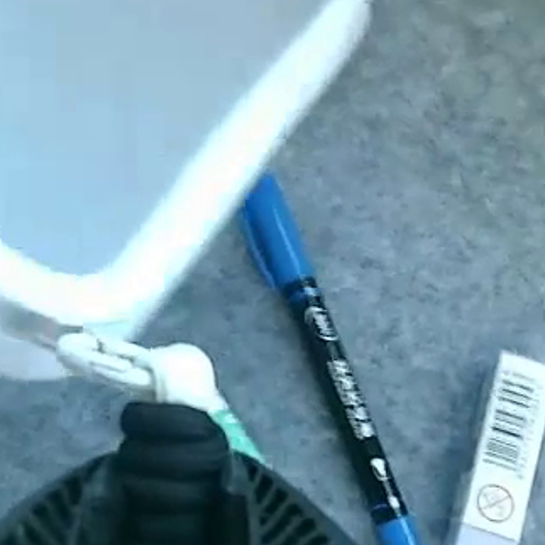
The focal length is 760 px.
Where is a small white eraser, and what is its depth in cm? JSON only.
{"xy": [501, 461], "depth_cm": 21.3}
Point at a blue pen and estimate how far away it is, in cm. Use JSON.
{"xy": [337, 379], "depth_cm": 22.1}
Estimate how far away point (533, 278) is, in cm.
23.8
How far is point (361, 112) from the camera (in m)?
0.26
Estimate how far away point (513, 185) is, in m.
0.25
